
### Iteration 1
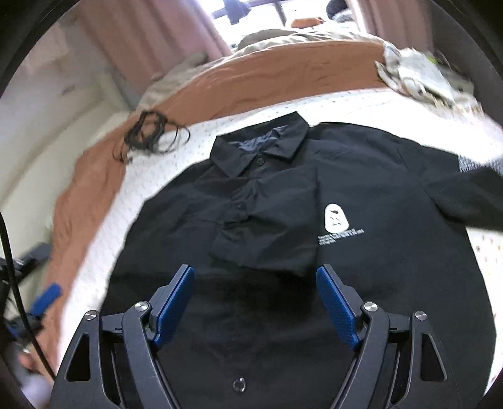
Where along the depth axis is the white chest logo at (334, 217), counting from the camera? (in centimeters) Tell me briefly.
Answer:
The depth of the white chest logo at (334, 217) is 20.1cm.
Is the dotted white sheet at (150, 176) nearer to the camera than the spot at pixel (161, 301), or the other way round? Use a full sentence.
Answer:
Comparing the spot at pixel (161, 301) with the dotted white sheet at (150, 176), the nearer to the camera is the spot at pixel (161, 301).
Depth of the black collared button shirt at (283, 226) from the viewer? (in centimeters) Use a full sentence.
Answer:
The depth of the black collared button shirt at (283, 226) is 19.5cm.

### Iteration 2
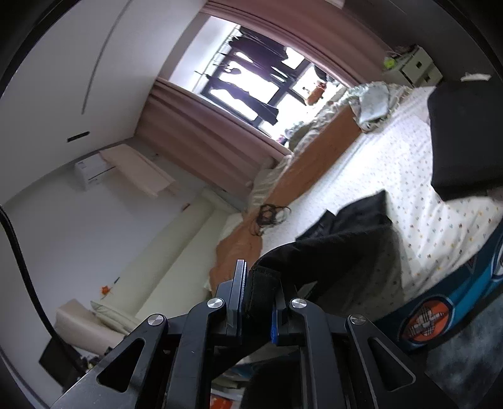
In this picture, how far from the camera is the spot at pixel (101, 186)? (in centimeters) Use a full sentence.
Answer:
By my estimate, the spot at pixel (101, 186) is 153.5cm from the camera.
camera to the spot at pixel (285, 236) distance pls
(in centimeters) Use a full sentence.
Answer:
The spot at pixel (285, 236) lies at roughly 98.1cm from the camera.
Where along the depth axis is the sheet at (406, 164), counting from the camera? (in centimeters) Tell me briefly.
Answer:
The camera is separated from the sheet at (406, 164) by 40.6cm.
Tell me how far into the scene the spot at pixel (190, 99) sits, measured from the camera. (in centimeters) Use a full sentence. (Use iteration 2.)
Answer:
Seen from the camera, the spot at pixel (190, 99) lies at a depth of 170.7cm.

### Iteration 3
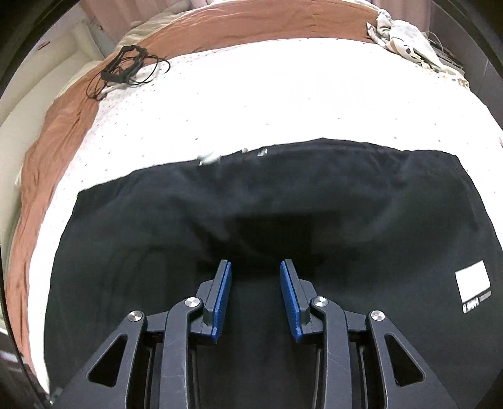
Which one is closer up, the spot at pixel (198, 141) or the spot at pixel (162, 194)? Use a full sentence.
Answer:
Out of the spot at pixel (198, 141) and the spot at pixel (162, 194), closest to the camera is the spot at pixel (162, 194).
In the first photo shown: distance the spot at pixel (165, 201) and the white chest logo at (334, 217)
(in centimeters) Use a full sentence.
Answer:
The straight-line distance between the spot at pixel (165, 201) and the white chest logo at (334, 217) is 26.4cm.
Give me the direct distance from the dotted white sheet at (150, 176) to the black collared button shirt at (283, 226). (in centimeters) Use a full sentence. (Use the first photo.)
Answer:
The distance of the dotted white sheet at (150, 176) from the black collared button shirt at (283, 226) is about 44.1cm.
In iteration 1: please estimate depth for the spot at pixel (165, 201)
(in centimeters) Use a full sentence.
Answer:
Relative to the camera, the spot at pixel (165, 201) sits at a depth of 30.7cm.
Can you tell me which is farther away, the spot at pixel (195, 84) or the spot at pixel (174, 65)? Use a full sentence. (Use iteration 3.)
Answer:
Given the spot at pixel (195, 84) and the spot at pixel (174, 65), the farther one from the lens is the spot at pixel (174, 65).
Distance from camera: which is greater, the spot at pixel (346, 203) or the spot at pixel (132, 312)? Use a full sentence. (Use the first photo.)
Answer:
Between the spot at pixel (346, 203) and the spot at pixel (132, 312), the object deeper in the scene is the spot at pixel (346, 203).
